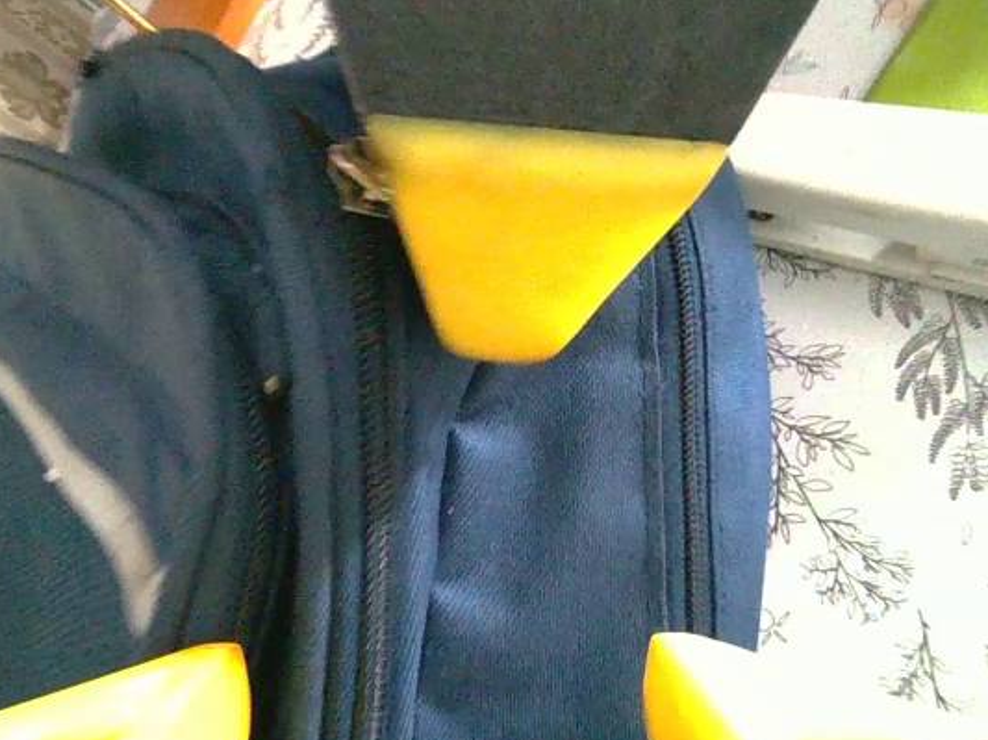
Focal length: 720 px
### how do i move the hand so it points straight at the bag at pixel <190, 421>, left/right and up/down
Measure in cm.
left 3.7 and up 2.5

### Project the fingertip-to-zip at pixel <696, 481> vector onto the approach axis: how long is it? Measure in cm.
4.6

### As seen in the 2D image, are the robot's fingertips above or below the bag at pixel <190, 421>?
below

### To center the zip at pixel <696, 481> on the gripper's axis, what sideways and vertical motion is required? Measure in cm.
right 4.7 and up 0.2

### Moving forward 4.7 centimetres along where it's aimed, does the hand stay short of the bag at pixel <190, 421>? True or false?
false

